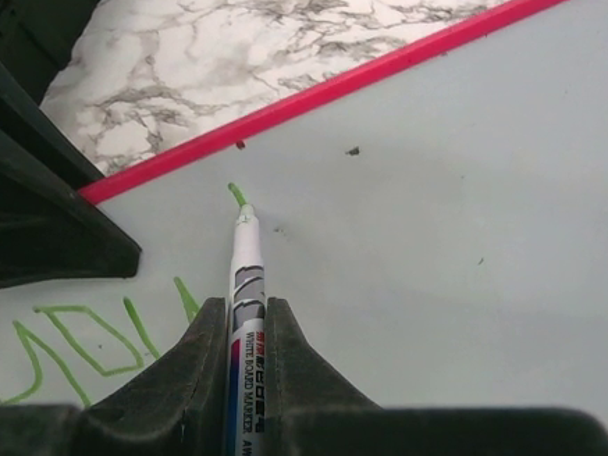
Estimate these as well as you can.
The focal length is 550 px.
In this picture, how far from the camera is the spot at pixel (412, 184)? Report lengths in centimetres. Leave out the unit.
19.0
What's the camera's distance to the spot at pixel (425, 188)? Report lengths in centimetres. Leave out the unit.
19.1
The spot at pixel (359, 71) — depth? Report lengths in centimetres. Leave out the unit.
17.0
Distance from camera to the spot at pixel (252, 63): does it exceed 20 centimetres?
Yes
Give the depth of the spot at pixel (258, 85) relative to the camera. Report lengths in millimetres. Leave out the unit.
502
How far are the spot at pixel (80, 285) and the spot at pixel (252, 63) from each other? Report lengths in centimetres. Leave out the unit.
37.0
